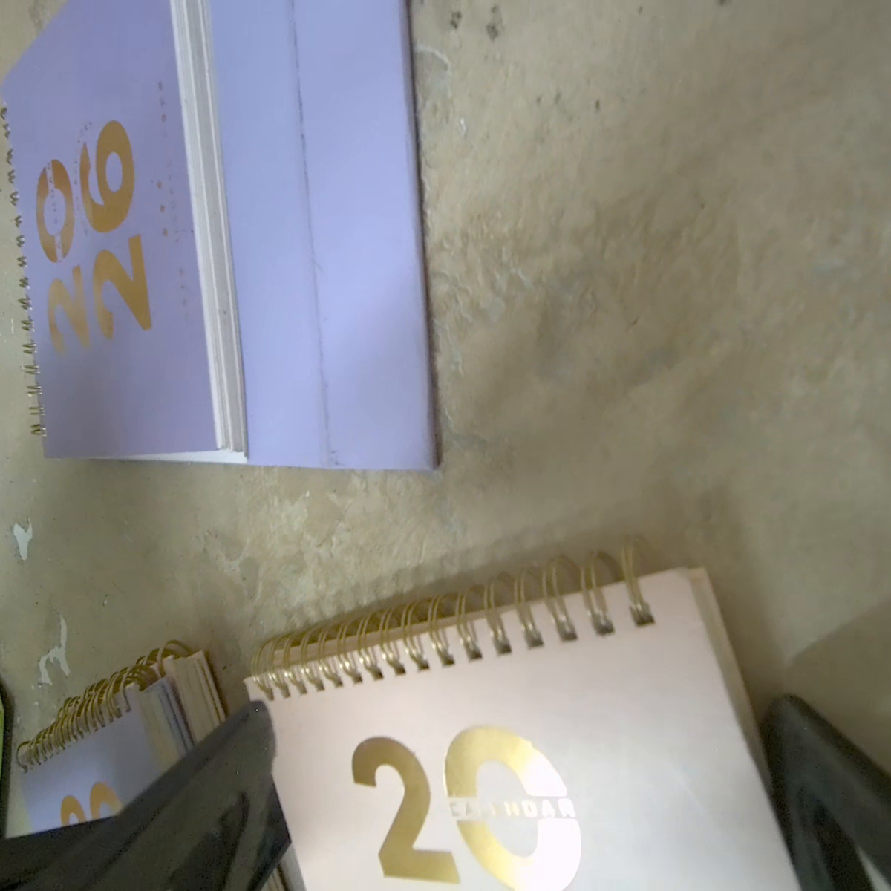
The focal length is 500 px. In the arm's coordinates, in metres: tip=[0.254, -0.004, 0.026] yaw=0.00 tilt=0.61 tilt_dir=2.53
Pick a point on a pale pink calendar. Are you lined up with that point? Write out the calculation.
Pale pink calendar: at (504, 770)
Going straight down, the gripper lands at: (545, 699)
Gap right in the picture ≈ -0.010 m
Gap up in the picture ≈ -0.020 m
Picture right, in the arm's axes = (cos(yaw), sin(yaw)) = (cos(0.00), sin(0.00)) = (1.000, 0.000)
Picture up, in the arm's axes = (-sin(yaw), cos(yaw)) = (0.000, 1.000)
Move = gap right · picture right + gap up · picture up = -0.010 · (1.000, 0.000) + (-0.020) · (0.000, 1.000) = (-0.010, -0.020) m
Target = tip + move = (0.254, -0.004) + (-0.010, -0.020) = (0.244, -0.024) m
Distance to move = √((-0.010)² + (-0.020)²) = 0.022 m
Lined up (within 0.02 m)? 0.022 ≥ 0.02, so no
